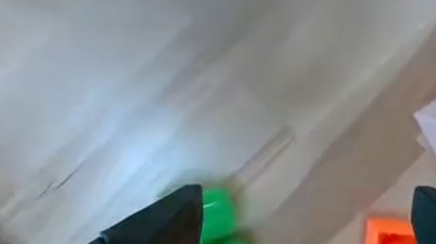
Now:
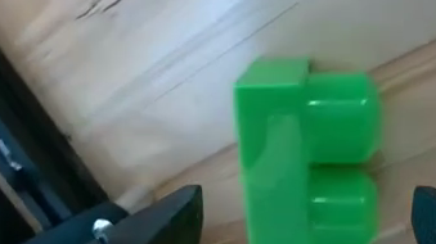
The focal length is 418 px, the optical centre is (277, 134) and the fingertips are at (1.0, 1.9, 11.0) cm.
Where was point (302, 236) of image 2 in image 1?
out of view
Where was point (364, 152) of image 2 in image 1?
[230, 228]
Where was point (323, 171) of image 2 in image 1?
out of view
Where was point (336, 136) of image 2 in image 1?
[214, 222]
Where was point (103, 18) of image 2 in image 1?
[57, 192]
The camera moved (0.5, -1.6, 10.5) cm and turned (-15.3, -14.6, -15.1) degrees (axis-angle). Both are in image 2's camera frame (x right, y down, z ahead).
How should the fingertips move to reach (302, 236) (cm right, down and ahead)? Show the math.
In image 1: out of view, so can't triangulate
Estimated depth ≈ 12.6 cm
Right of the camera = (x - centre x) · depth / focal length = (302 - 277) · 12.6 / 418 = 0.8 cm
Down from the camera = (y - centre y) · depth / focal length = (236 - 134) · 12.6 / 418 = 3.1 cm
Offset = (right, down, depth) - fingertips = (0.8, 3.1, 12.6) - (1.0, 1.9, 11.0) = (-0.2, 1.2, 1.6) cm
If I closed now, would that point be between the fingertips? maybe
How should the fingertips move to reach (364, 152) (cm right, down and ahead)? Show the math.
In image 1: (230, 228)
Lens distortion: small
Without the rotation = (230, 228) rotated by (15.3, 14.6, 15.1) degrees = (329, 114)
Shift in y = 114 - 152 = -38 px
Pixels from centre = 114 - 134 = -20 px
Depth = (focal length · move down - pixels from centre · move ahead) / shift = (418 · (-1.6) - (-20) · 10.5) / (-38) = (-668.8 - (-210)) / (-38) = -458.8 / (-38) = 12.1 cm
Right of the camera = (x - centre x) · depth / focal length = (364 - 277) · 12.1 / 418 = 2.5 cm
Down from the camera = (y - centre y) · depth / focal length = (152 - 134) · 12.1 / 418 = 0.5 cm
Offset = (right, down, depth) - fingertips = (2.5, 0.5, 12.1) - (1.0, 1.9, 11.0) = (1.5, -1.4, 1.1) cm
If I closed now, would that point be between the fingertips? no
